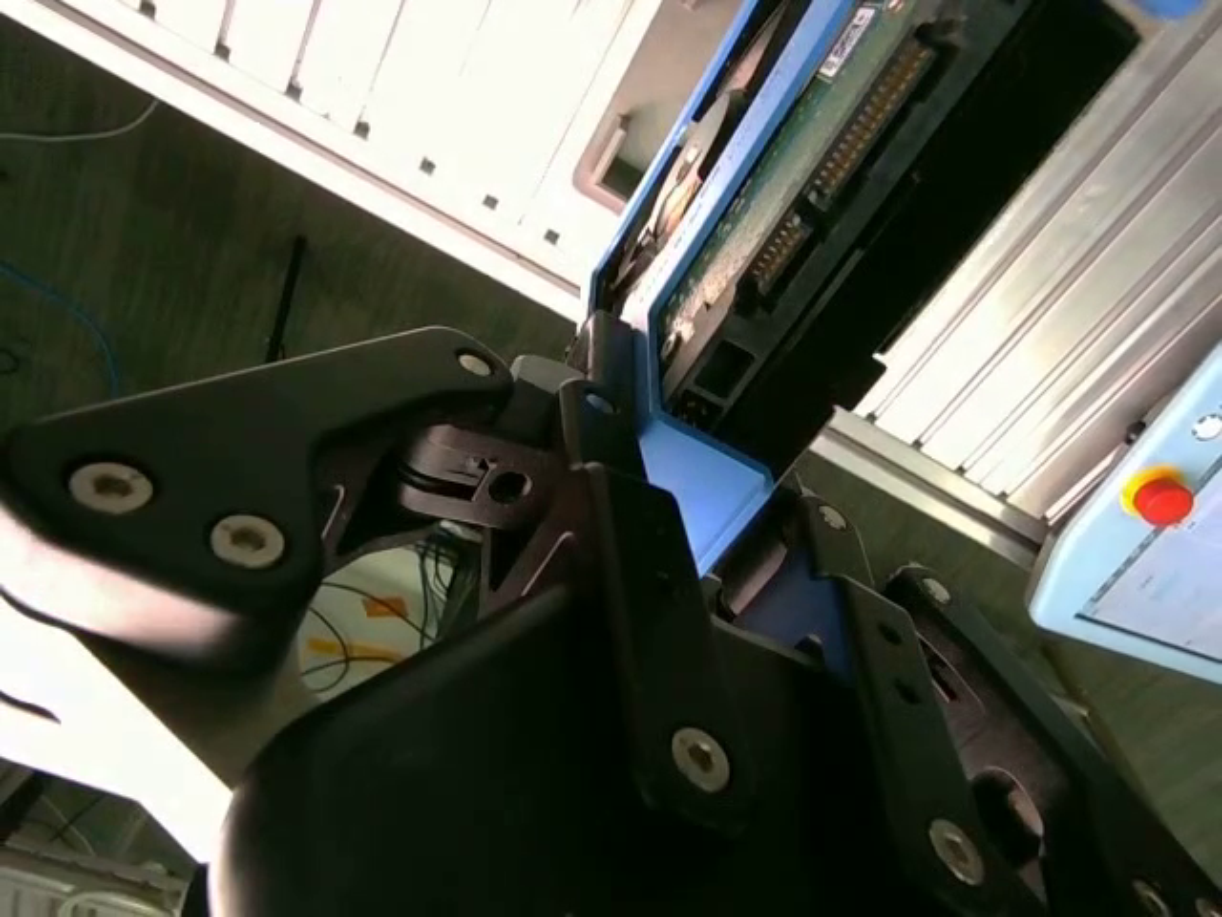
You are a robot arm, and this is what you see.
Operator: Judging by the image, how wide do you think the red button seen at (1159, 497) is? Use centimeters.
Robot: Approx. 3.8 cm.
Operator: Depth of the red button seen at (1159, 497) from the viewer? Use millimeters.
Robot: Approx. 455 mm.
